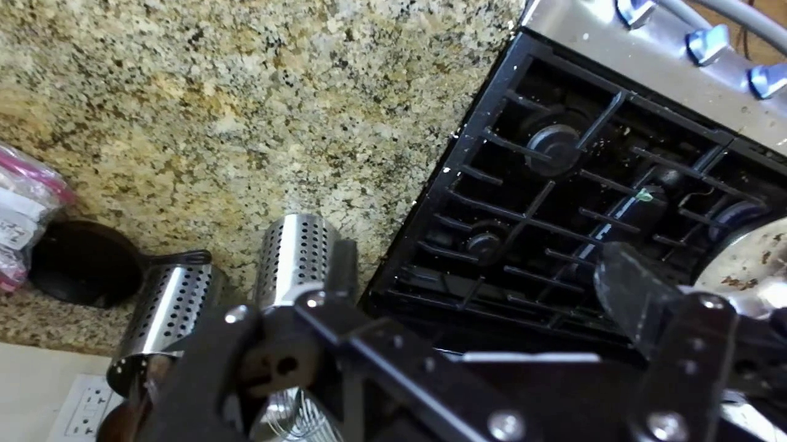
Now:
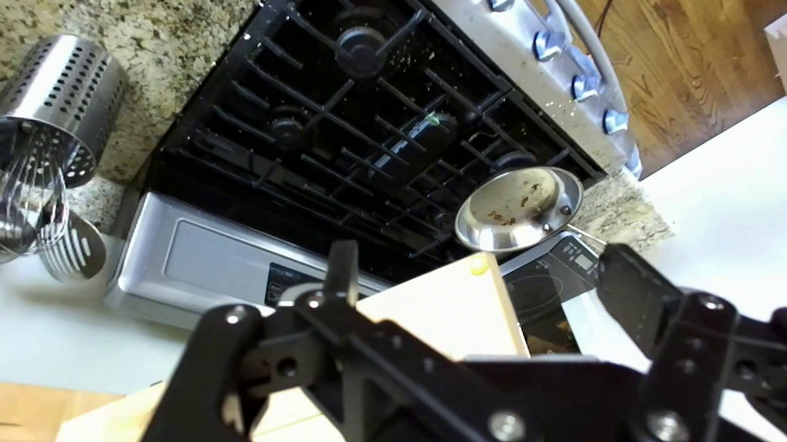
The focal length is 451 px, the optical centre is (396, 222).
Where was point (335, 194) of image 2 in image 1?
[541, 298]
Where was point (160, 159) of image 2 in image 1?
[372, 303]
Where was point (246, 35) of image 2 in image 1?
[445, 169]
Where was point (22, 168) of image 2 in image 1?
hidden
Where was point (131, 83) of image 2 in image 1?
[343, 240]
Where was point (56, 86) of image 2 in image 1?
[301, 264]
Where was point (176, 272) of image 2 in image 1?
hidden
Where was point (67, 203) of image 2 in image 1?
hidden
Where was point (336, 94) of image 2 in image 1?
[537, 198]
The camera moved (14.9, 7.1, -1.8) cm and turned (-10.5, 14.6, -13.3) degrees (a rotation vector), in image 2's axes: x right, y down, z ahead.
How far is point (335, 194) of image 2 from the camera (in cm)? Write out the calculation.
In image 1: (541, 298)
Lens distortion: small
Corrected for the turn = (541, 298) rotated by (10.5, -14.6, 13.3) degrees = (410, 230)
Shift in x = 410 - 335 = 75 px
Pixels from centre = 410 - 396 = 14 px
Depth = (focal length · move right - pixels from centre · move ahead) / shift = (451 · 14.9 - 14 · (-1.8)) / 75 = (6719.9 - (-25.2)) / 75 = 6745.1 / 75 = 89.9 cm
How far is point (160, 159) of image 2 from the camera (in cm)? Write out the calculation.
In image 1: (372, 303)
Lens distortion: small
Corrected for the turn = (372, 303) rotated by (10.5, -14.6, 13.3) degrees = (245, 200)
Shift in x = 245 - 160 = 85 px
Pixels from centre = 245 - 396 = -151 px
Depth = (focal length · move right - pixels from centre · move ahead) / shift = (451 · 14.9 - (-151) · (-1.8)) / 85 = (6719.9 - 271.8) / 85 = 6448.1 / 85 = 75.9 cm
